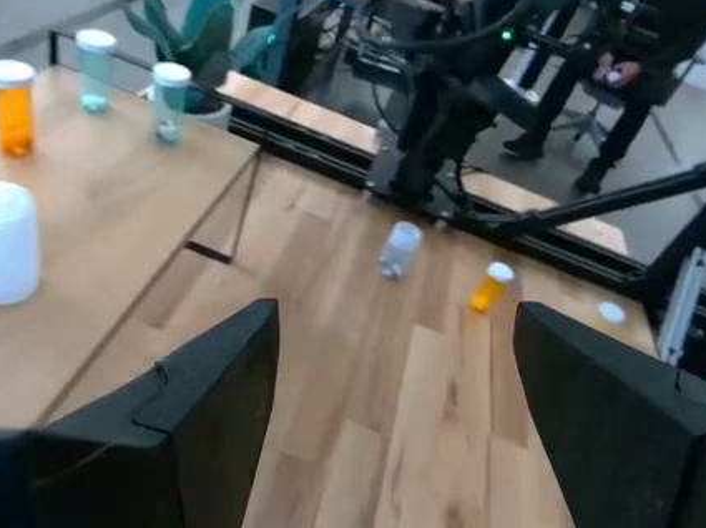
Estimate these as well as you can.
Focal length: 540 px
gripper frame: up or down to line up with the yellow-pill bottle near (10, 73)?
Up.
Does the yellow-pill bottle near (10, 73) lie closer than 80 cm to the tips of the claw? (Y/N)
Y.
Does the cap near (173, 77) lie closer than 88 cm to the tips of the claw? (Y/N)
Y.
